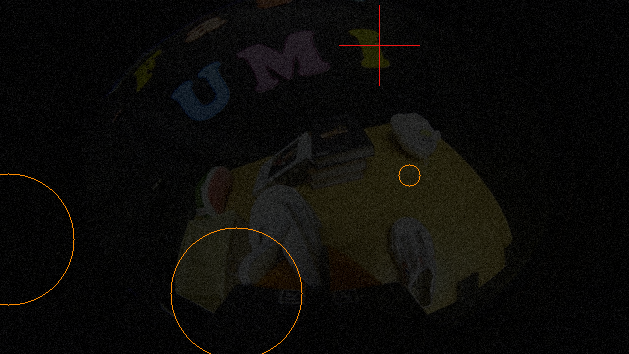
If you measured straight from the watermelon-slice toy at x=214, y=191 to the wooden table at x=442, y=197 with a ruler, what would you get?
78.0 centimetres
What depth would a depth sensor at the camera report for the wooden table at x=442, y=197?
33.9 centimetres
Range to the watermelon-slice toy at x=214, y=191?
55.1 centimetres
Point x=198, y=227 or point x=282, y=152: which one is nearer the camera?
point x=198, y=227
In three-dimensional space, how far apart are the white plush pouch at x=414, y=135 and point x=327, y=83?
45.8 centimetres
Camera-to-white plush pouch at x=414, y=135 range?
41.2 centimetres
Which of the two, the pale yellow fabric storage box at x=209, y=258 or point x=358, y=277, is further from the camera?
the pale yellow fabric storage box at x=209, y=258
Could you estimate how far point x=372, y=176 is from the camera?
47.0 centimetres
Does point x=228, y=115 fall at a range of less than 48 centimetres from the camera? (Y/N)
N
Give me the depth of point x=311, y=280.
8.2 centimetres
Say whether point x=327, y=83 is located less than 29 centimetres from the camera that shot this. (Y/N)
N
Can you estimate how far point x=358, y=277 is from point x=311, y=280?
3.0 centimetres
